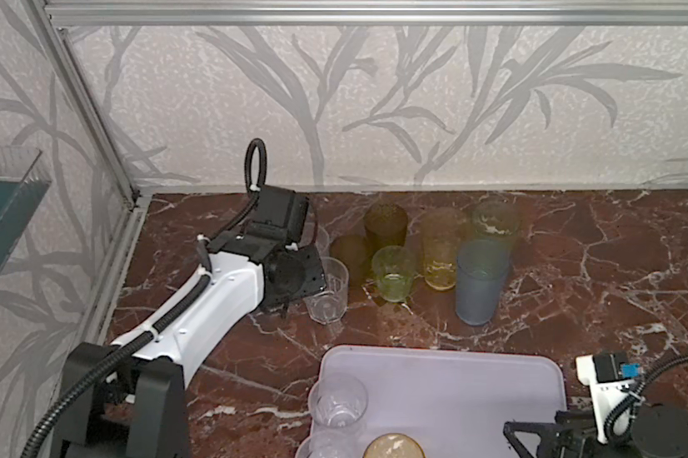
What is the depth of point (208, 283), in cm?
60.2
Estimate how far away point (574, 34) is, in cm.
103.7
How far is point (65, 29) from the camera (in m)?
0.980
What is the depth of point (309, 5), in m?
0.967
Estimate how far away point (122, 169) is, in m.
1.210
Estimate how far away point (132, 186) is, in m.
1.252
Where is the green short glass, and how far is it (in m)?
(395, 266), 1.072 m
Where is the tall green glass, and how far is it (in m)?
(496, 210), 1.270 m
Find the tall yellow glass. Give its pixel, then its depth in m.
(437, 231), 1.048 m
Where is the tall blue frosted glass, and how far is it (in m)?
(484, 261), 1.035 m
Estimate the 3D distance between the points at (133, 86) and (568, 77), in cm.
77.4
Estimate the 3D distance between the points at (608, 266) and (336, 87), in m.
0.592
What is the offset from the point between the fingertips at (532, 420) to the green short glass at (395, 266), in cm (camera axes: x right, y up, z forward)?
-16.4, 17.2, 34.0
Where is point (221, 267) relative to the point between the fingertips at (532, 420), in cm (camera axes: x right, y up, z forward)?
-34.2, 18.6, -10.3
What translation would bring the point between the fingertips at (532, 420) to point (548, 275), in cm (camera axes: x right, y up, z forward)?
11.4, 15.4, 37.9
